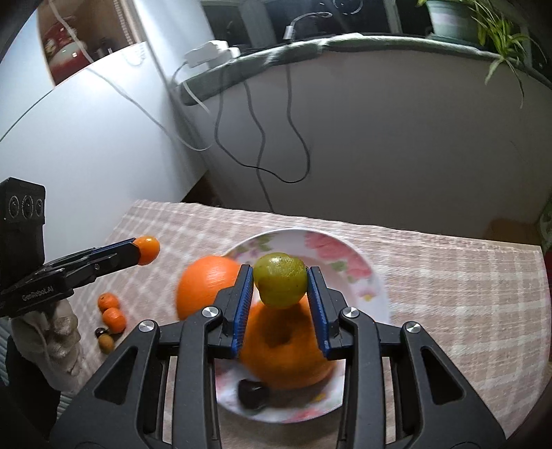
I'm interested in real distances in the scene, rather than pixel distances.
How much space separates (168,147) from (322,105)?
18.03 inches

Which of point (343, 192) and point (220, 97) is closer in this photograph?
point (220, 97)

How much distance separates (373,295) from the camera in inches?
5.87

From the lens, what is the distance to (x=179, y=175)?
0.618 m

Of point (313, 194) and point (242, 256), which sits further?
point (313, 194)

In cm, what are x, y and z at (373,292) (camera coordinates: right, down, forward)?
(7.7, 6.0, 15.0)

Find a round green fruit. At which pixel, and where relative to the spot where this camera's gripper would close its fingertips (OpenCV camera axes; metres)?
(279,285), offset (0.000, 0.000, -0.019)

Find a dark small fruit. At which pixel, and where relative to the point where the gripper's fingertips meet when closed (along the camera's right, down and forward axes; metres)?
(254, 394), offset (-0.017, 0.085, -0.021)

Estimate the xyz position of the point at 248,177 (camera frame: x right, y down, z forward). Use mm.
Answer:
(-91, -126, 658)

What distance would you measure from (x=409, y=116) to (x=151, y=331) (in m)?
0.491

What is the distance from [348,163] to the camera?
490 mm

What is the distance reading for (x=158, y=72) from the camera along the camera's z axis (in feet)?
1.479

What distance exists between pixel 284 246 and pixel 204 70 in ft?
1.889

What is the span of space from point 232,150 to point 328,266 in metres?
0.489

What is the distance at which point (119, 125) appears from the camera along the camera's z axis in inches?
15.72

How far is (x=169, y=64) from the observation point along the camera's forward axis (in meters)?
0.471

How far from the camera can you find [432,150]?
1.196 feet

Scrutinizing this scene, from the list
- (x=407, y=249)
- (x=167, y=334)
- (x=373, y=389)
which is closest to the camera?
(x=373, y=389)

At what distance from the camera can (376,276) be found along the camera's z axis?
15.4 cm
